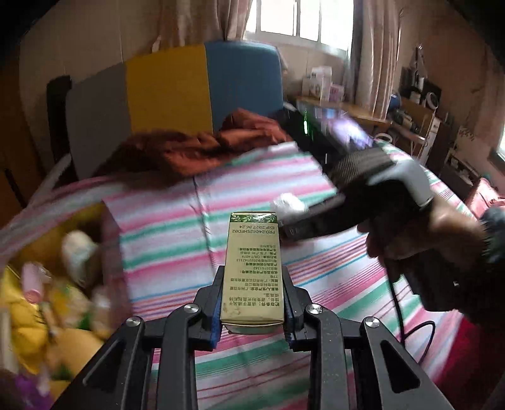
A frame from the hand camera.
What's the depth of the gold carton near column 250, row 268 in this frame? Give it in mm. Somewhere near 99 mm.
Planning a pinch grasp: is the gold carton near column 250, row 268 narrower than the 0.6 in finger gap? no
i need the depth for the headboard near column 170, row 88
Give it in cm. About 65.5 cm from the camera.
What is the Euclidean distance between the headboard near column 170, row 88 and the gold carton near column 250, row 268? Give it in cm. They're about 89.9 cm apart.
